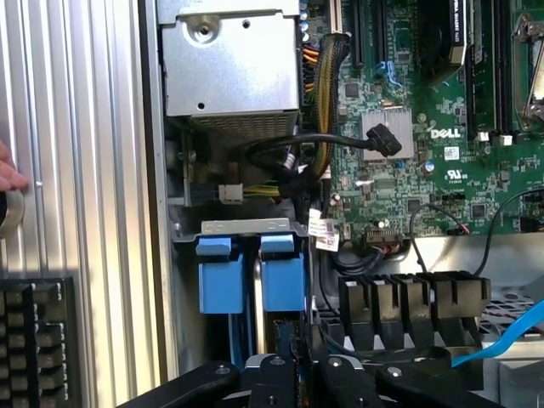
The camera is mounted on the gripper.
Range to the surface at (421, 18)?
27.5 cm

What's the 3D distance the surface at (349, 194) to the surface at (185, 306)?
18.4 cm

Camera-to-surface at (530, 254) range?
31.5 cm

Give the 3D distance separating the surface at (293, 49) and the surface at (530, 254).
30.9 cm

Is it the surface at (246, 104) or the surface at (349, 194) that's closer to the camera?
The surface at (246, 104)

